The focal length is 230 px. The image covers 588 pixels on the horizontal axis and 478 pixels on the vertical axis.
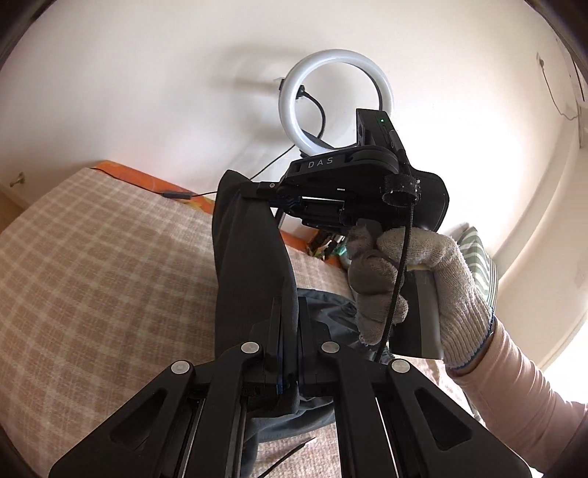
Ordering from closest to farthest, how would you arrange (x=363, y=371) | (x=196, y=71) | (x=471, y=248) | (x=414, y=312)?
(x=363, y=371), (x=414, y=312), (x=196, y=71), (x=471, y=248)

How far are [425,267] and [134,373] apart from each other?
0.284m

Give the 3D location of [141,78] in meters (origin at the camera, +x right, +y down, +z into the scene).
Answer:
(-0.367, -0.408, 0.349)

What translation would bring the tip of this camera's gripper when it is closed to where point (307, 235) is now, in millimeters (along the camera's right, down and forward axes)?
(54, -60, 538)

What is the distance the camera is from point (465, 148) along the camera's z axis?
1.817ft

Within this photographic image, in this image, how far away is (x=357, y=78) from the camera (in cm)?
42.1

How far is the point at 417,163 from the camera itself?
1.897 feet

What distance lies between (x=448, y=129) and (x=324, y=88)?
43.4 cm

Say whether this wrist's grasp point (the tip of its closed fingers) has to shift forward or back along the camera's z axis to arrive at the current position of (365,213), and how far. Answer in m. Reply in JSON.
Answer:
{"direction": "forward", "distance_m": 0.036}

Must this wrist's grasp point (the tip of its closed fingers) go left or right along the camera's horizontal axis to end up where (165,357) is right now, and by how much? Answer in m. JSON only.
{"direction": "left", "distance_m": 0.140}

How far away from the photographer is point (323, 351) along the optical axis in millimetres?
75

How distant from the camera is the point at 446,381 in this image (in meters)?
0.442

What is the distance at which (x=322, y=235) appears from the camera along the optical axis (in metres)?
0.622

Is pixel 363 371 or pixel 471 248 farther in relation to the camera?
pixel 471 248

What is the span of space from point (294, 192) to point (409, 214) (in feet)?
0.325

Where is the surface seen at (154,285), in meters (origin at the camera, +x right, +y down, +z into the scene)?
(-0.187, 0.058, 0.269)

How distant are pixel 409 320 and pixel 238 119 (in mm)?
522

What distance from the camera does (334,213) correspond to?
211mm

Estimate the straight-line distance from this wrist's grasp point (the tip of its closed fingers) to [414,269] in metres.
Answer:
0.089

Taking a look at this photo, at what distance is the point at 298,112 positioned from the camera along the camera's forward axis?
0.464 meters

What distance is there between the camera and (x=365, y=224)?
0.163 meters

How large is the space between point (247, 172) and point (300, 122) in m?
0.183

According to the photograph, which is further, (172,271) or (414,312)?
(172,271)

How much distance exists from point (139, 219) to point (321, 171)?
0.355 metres

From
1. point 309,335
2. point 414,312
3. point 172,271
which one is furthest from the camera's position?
point 172,271

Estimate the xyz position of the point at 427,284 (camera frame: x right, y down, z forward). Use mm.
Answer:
(96, 28, 134)
